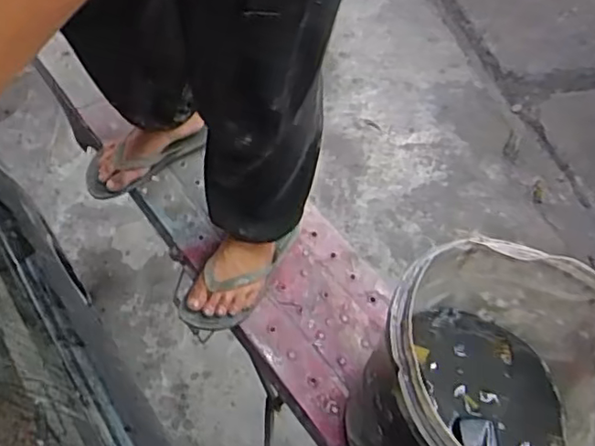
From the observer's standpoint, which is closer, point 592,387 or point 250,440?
point 592,387

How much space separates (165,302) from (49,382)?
1.30 meters

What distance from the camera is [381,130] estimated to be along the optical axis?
8.405ft

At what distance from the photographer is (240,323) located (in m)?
0.93

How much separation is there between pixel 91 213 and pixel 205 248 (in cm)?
118.8

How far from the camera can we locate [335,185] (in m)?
2.35

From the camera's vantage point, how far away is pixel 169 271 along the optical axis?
200.4 cm

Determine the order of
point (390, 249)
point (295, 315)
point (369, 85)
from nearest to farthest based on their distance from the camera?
point (295, 315) → point (390, 249) → point (369, 85)

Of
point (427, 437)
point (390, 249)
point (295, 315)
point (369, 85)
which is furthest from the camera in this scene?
point (369, 85)

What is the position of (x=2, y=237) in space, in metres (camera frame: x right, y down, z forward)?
(-0.374, 0.018, 0.727)

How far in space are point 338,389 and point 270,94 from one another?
479 millimetres

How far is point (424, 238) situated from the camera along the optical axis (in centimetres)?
228.9

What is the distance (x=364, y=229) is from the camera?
2235mm

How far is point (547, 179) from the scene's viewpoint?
2.48 m

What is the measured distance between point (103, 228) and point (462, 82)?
1649 mm

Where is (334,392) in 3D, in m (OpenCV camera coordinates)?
(0.051, 0.248, 0.897)

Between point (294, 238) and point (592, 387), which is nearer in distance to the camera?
point (592, 387)

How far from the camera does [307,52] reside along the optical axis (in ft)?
1.96

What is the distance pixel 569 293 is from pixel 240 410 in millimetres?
1222

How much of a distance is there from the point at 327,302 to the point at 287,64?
49.2 centimetres

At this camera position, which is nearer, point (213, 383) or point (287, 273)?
point (287, 273)

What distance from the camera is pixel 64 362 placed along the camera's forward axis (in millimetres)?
663

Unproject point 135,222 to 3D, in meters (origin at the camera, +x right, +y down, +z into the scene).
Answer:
(-0.581, -0.001, 2.109)
